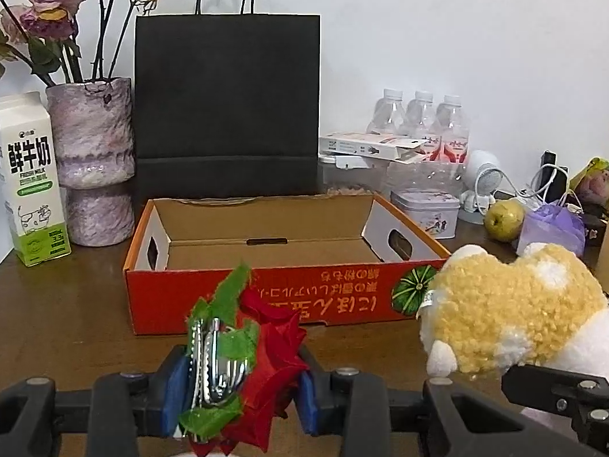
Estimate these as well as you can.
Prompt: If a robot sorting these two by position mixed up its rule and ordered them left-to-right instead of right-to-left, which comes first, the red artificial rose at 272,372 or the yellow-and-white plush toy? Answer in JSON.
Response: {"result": "the red artificial rose"}

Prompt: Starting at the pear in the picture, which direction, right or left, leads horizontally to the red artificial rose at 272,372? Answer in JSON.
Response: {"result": "left"}

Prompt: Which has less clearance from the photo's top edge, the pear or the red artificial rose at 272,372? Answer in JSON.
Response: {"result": "the pear"}

